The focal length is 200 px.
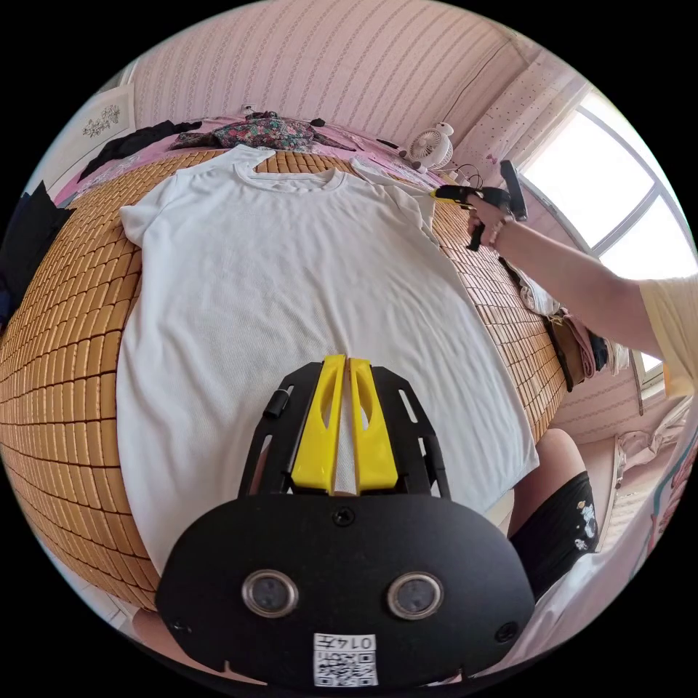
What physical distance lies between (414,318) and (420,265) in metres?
0.120

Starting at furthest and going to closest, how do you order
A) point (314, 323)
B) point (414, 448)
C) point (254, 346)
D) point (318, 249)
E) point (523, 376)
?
point (523, 376) > point (318, 249) > point (314, 323) > point (254, 346) > point (414, 448)

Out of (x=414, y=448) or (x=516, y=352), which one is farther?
(x=516, y=352)

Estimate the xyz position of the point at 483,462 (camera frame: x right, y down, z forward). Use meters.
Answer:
(0.145, 0.116, 0.179)

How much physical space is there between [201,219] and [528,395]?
55.2 cm

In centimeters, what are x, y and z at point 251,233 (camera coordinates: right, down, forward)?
(-11.7, -14.3, 19.8)

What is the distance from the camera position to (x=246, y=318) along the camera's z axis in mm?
155

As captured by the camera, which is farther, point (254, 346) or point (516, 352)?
point (516, 352)

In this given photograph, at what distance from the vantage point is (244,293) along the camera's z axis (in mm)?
165

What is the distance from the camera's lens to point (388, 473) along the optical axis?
0.062 m

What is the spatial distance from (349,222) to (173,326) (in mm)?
267

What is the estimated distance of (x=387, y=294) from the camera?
0.226 meters

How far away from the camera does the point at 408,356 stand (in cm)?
19.5

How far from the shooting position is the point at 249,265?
0.588 ft

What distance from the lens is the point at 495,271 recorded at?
42.3 centimetres

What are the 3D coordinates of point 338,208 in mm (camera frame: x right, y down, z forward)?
(-22, -238, 278)

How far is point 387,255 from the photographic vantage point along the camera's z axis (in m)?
0.265

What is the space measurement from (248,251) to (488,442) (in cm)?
34.0

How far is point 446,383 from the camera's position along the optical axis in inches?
7.87

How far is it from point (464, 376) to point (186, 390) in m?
0.268

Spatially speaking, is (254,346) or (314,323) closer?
(254,346)

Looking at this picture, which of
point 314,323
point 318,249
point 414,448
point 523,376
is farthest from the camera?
point 523,376

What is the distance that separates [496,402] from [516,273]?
480 mm
